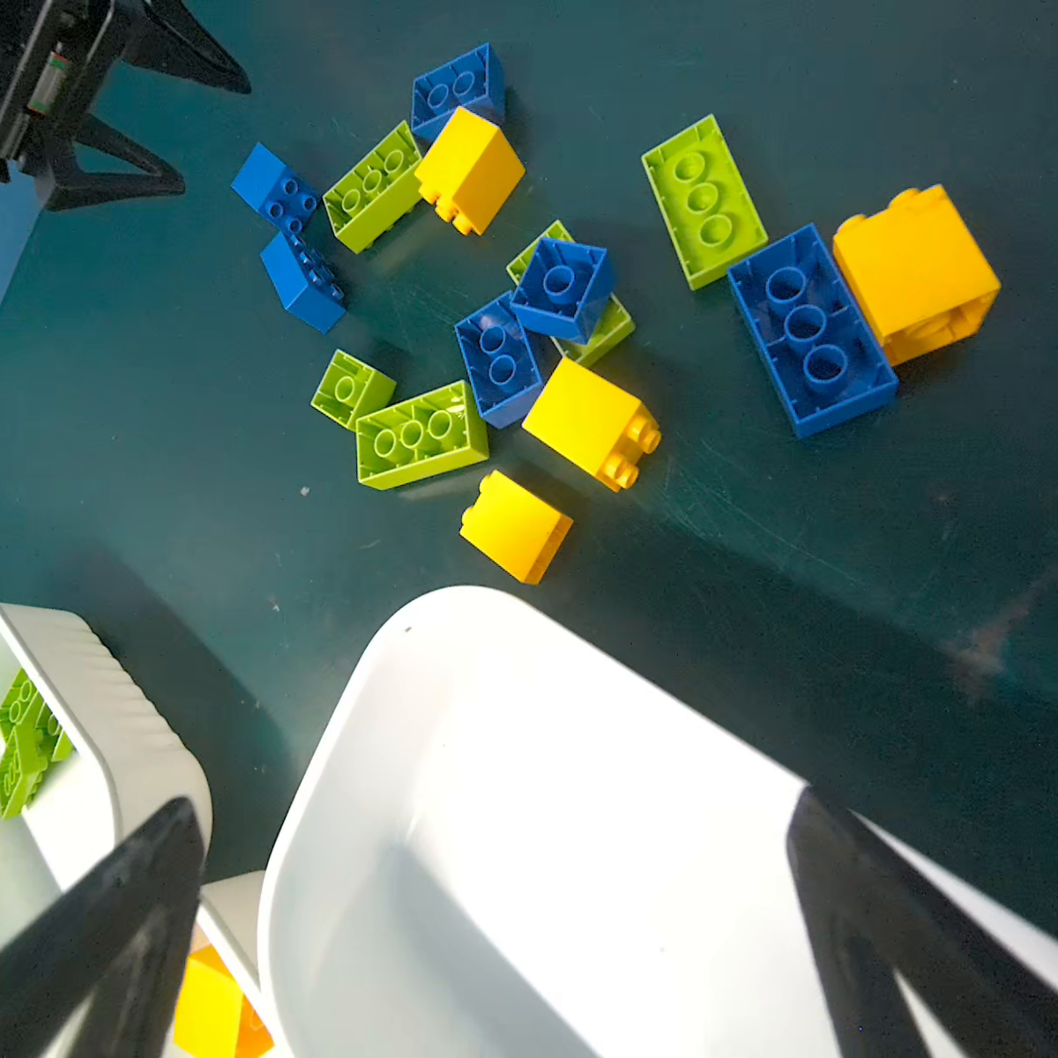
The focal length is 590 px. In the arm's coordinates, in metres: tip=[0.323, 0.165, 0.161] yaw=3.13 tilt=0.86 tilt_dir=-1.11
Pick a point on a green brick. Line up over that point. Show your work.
Green brick: at (704, 200)
Where the gripper would land: (662, 735)
Offset right in the image ≈ 0.036 m
Offset up in the image ≈ 0.198 m
Image right, in the arm's axes = (cos(yaw), sin(yaw)) = (cos(3.13), sin(3.13)) = (-1.000, 0.012)
Image up, in the arm's axes = (-sin(yaw), cos(yaw)) = (-0.012, -1.000)
Move = offset right * image right + offset up * image up = 0.036 * (-1.000, 0.012) + 0.198 * (-0.012, -1.000) = (-0.038, -0.198) m
Target = tip + move = (0.323, 0.165) + (-0.038, -0.198) = (0.285, -0.033) m
Distance to move = sqrt((-0.038)^2 + (-0.198)^2) = 0.202 m
Lined up to begin with (within 0.02 m)? 0.202 >= 0.02, so no
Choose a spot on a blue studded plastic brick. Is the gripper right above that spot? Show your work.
Blue studded plastic brick: at (469, 82)
Where the gripper would land: (662, 735)
Offset right in the image ≈ -0.072 m
Offset up in the image ≈ 0.305 m
Image right, in the arm's axes = (cos(yaw), sin(yaw)) = (cos(3.13), sin(3.13)) = (-1.000, 0.012)
Image up, in the arm's axes = (-sin(yaw), cos(yaw)) = (-0.012, -1.000)
Move = offset right * image right + offset up * image up = -0.072 * (-1.000, 0.012) + 0.305 * (-0.012, -1.000) = (0.068, -0.306) m
Target = tip + move = (0.323, 0.165) + (0.068, -0.306) = (0.391, -0.141) m
Distance to move = sqrt(0.068^2 + (-0.306)^2) = 0.313 m
Lined up (within 0.02 m)? 0.313 >= 0.02, so no
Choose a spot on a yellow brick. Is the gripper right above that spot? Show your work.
Yellow brick: at (586, 416)
Where the gripper would land: (662, 735)
Offset right in the image ≈ -0.013 m
Offset up in the image ≈ 0.111 m
Image right, in the arm's axes = (cos(yaw), sin(yaw)) = (cos(3.13), sin(3.13)) = (-1.000, 0.012)
Image up, in the arm's axes = (-sin(yaw), cos(yaw)) = (-0.012, -1.000)
Move = offset right * image right + offset up * image up = -0.013 * (-1.000, 0.012) + 0.111 * (-0.012, -1.000) = (0.012, -0.111) m
Target = tip + move = (0.323, 0.165) + (0.012, -0.111) = (0.335, 0.054) m
Distance to move = sqrt(0.012^2 + (-0.111)^2) = 0.112 m
Lined up (within 0.02 m)? 0.112 >= 0.02, so no
